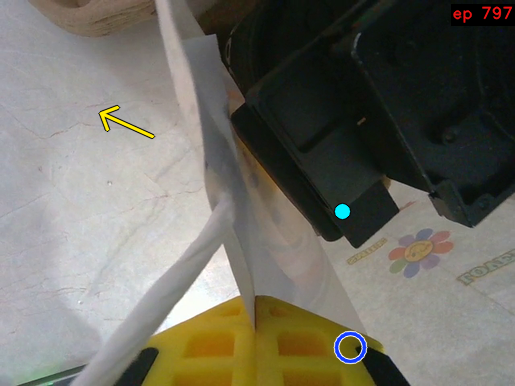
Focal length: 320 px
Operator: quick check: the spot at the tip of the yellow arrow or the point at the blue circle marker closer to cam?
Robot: point at the blue circle marker
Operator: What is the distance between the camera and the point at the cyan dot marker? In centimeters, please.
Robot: 9.5
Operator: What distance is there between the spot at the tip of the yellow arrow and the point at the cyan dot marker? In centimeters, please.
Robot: 26.8
